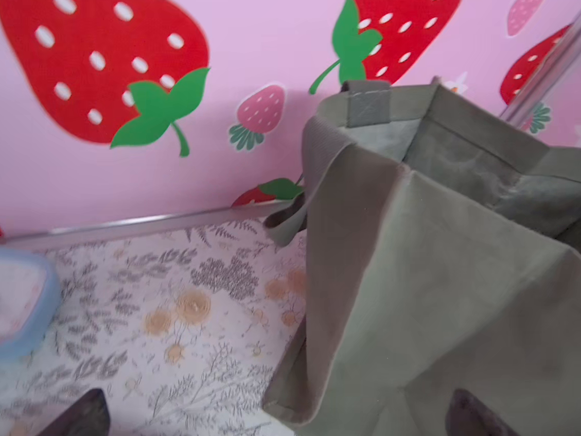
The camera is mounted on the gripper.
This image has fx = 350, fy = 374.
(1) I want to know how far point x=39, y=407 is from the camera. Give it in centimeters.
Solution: 30.5 centimeters
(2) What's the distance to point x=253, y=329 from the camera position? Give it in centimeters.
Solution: 40.9 centimeters
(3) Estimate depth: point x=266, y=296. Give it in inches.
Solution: 17.4 inches
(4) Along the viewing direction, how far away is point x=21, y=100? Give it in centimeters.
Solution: 30.7 centimeters
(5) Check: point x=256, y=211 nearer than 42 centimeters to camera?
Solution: no
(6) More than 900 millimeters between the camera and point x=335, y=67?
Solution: no
